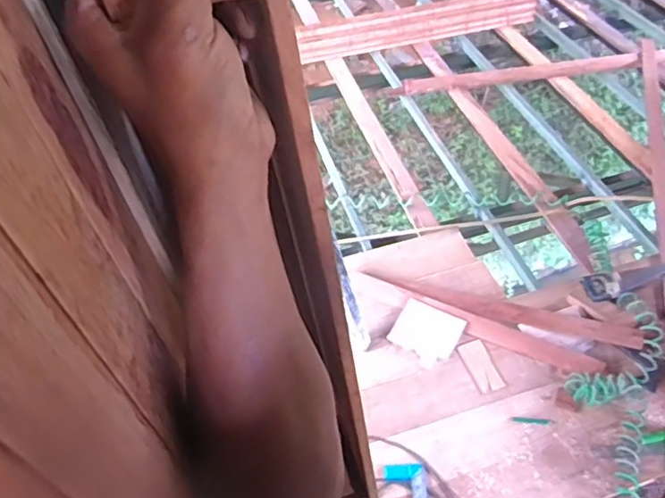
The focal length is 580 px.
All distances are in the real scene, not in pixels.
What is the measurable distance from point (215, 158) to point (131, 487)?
14.5 centimetres

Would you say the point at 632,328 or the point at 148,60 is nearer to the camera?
the point at 148,60

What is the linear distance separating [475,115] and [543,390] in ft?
5.143

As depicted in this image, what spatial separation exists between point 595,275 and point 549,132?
35.95 inches

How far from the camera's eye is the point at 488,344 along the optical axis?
177.3 centimetres

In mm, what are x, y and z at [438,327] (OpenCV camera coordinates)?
(343, 254, 1833)

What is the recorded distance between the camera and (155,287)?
36.5 centimetres

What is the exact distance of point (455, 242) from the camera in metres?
2.109

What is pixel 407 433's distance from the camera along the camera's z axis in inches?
63.60

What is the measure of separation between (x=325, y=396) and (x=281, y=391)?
0.041 m

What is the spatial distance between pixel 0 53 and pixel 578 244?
2.113m

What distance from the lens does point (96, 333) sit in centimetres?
24.7

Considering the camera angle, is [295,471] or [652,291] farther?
[652,291]

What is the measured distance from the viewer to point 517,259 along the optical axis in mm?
2023

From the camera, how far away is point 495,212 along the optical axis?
2.238m

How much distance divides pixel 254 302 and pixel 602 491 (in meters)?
1.404

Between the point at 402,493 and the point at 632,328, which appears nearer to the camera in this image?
the point at 402,493

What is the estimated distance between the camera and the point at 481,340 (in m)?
1.786

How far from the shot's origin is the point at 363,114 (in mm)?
2854

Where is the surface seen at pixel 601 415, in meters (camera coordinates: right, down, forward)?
(0.729, 0.451, 1.506)

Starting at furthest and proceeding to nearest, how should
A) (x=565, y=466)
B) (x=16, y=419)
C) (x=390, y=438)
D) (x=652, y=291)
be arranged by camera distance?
(x=652, y=291) > (x=390, y=438) > (x=565, y=466) > (x=16, y=419)

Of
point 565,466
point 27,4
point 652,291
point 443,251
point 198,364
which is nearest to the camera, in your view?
point 27,4

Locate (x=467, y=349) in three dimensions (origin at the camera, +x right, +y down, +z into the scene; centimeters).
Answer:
(42.1, 31.3, 176.9)
